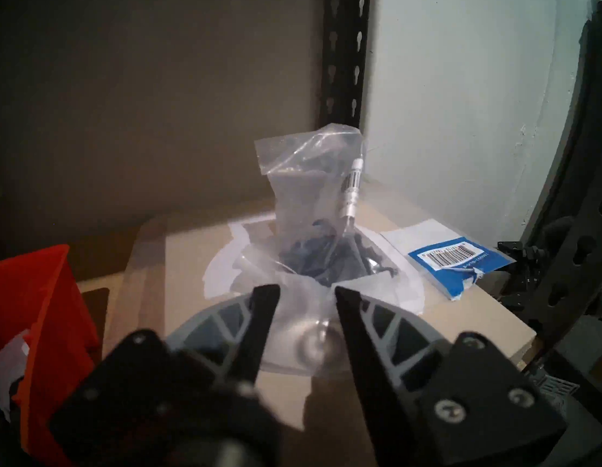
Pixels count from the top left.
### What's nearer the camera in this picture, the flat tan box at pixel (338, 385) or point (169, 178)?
The flat tan box at pixel (338, 385)

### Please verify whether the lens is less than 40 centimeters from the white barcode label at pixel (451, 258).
Yes

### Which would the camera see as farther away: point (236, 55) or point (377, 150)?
Point (377, 150)

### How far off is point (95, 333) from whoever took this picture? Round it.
About 16 centimeters

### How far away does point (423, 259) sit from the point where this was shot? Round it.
About 17 centimeters

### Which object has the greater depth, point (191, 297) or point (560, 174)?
Point (560, 174)

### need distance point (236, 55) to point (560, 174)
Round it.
About 84 centimeters

